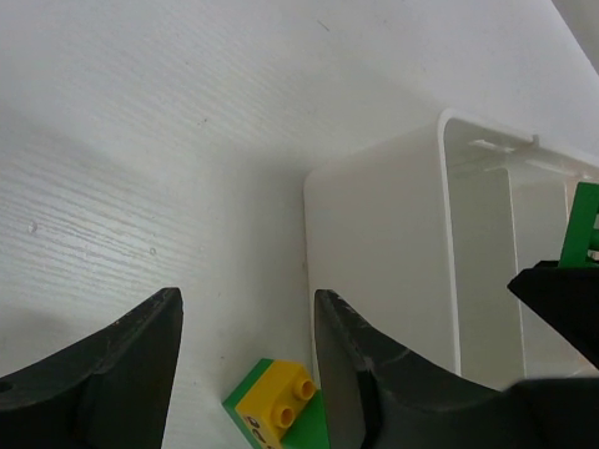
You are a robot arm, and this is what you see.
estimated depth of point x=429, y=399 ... 3 inches
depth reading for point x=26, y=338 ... 7 inches
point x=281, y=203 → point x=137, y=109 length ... 3 inches
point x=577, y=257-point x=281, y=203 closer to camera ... Point x=577, y=257
